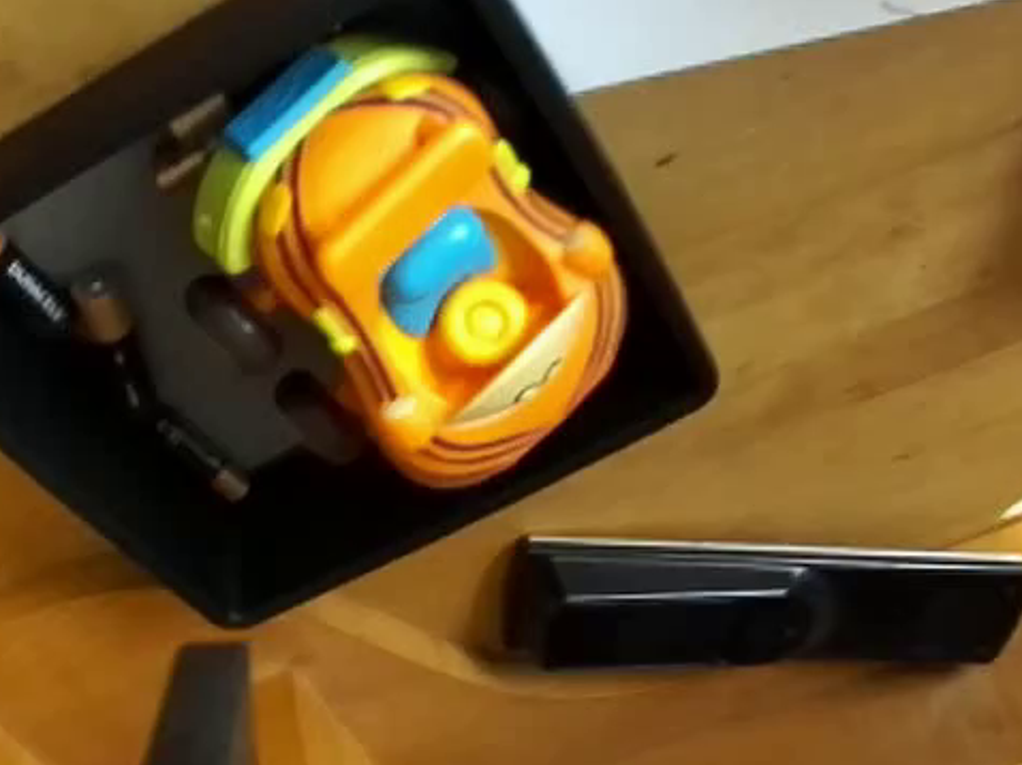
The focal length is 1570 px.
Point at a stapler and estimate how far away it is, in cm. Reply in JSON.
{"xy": [702, 612], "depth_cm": 55.5}
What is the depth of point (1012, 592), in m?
0.577
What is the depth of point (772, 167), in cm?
45.2
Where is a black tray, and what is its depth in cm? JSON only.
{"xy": [293, 539], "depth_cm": 48.4}
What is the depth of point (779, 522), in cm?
57.2
